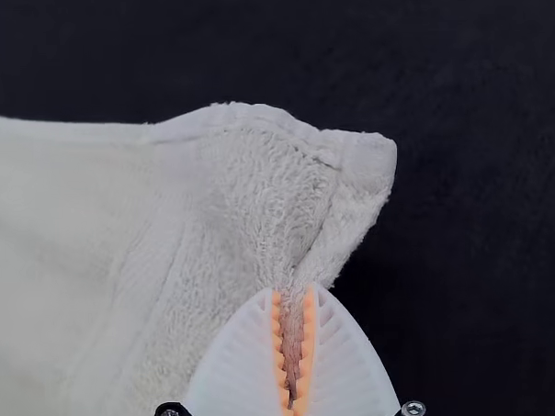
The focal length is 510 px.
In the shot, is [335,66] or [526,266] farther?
[335,66]

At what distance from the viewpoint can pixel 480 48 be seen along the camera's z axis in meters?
0.17

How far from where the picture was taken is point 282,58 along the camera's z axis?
20.1cm

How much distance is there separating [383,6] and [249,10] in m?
0.06

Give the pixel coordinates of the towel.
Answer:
(217,198)

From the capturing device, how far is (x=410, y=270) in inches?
5.89

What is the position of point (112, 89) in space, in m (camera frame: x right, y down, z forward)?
(-0.081, -0.058, 0.229)

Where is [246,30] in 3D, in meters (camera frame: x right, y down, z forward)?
(-0.014, -0.080, 0.216)

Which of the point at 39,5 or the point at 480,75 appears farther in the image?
the point at 39,5

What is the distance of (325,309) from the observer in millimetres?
136

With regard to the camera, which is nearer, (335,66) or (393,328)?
(393,328)

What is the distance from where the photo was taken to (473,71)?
0.17 m

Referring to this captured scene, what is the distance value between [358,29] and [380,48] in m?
0.01

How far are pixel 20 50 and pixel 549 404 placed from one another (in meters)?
0.35

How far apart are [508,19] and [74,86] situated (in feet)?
0.70

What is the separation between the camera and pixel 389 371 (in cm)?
14.0

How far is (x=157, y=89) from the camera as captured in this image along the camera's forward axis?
218mm

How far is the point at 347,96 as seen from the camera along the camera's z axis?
183 millimetres
